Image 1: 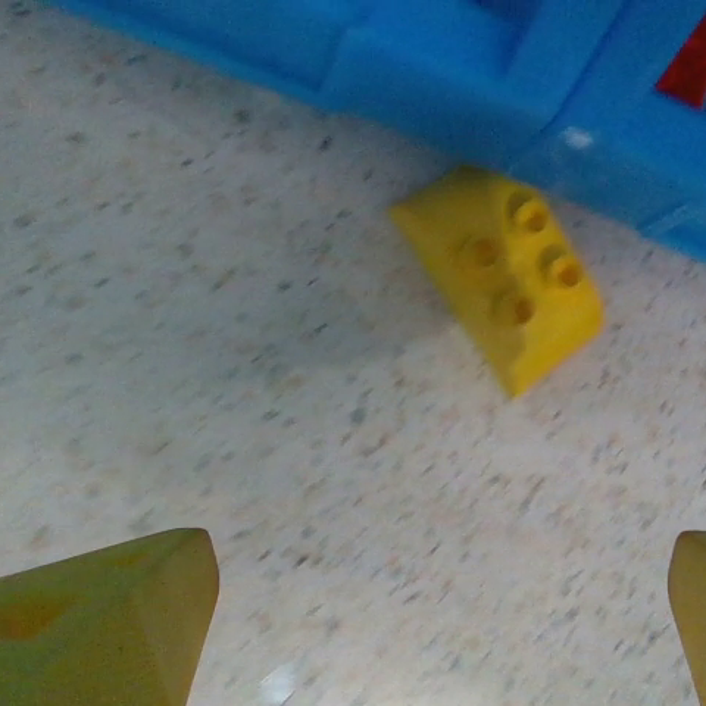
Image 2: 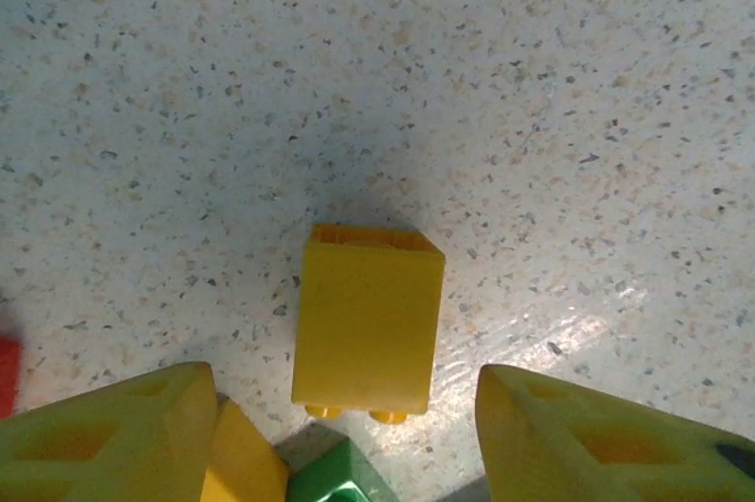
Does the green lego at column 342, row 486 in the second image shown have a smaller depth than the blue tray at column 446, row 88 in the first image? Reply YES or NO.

NO

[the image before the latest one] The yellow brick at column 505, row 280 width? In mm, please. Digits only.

35

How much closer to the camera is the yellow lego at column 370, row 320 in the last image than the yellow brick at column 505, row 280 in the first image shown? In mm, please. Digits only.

31

